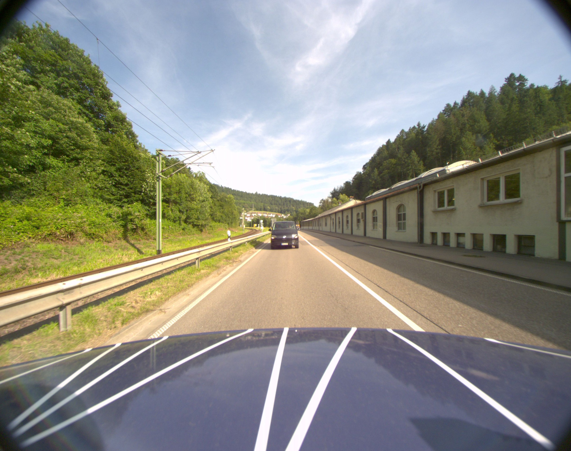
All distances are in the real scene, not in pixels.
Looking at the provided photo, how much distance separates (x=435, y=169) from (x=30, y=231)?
33492mm

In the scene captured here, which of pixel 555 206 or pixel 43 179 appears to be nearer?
pixel 555 206

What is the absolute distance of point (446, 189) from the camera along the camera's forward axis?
462 inches

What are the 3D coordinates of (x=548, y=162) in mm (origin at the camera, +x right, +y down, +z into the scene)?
(9130, -2269, 6997)

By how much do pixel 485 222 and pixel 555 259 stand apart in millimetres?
2757

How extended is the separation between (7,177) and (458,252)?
29.5m

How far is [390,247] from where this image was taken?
1307 cm

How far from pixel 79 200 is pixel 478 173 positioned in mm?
31138

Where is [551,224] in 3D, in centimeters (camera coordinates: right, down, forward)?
(917, -13, 693)

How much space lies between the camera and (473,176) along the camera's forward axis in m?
9.85

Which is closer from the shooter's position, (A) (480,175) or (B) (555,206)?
(B) (555,206)

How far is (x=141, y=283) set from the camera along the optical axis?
4006 mm

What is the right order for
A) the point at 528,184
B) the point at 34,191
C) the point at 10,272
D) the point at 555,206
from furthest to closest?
the point at 34,191 → the point at 10,272 → the point at 528,184 → the point at 555,206

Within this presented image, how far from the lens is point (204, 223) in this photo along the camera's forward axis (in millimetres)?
36518

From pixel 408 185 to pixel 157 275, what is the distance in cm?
2771

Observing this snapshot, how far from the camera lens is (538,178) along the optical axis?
7.29m

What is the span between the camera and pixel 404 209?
16.1 m

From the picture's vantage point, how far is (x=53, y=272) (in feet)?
31.5

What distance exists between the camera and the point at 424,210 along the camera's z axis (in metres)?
13.3

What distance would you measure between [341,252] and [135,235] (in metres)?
21.1

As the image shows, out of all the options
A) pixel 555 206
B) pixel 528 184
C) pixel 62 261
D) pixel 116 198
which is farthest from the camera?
pixel 116 198

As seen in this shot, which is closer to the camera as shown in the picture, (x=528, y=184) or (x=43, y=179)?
(x=528, y=184)

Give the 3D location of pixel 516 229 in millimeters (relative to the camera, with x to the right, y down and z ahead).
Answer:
(9207, 85, 8046)
